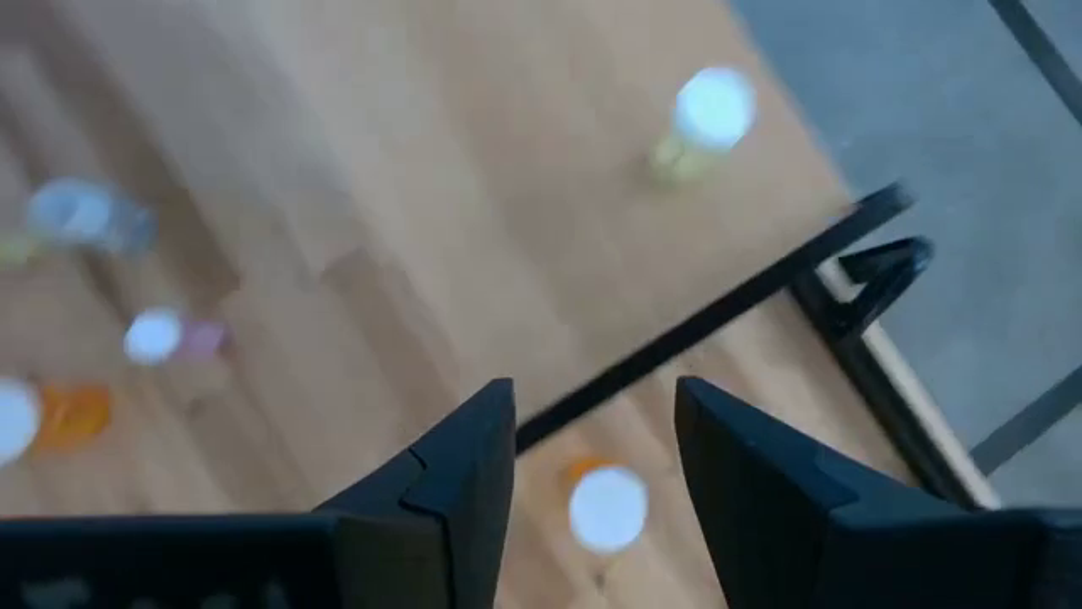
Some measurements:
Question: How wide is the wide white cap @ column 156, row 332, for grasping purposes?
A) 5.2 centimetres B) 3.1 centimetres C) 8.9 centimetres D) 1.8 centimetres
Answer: B) 3.1 centimetres

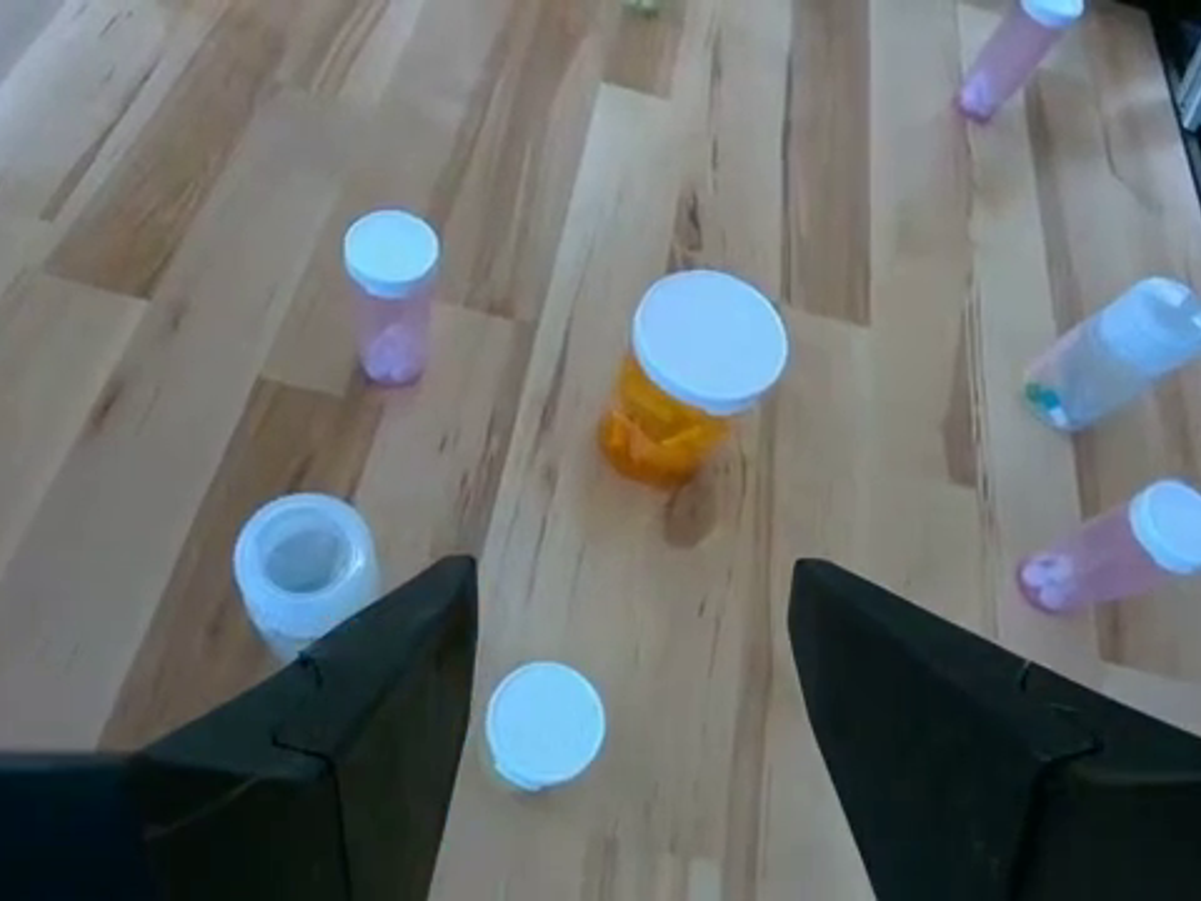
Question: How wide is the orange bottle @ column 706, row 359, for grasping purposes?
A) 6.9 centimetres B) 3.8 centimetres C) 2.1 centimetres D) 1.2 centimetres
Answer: B) 3.8 centimetres

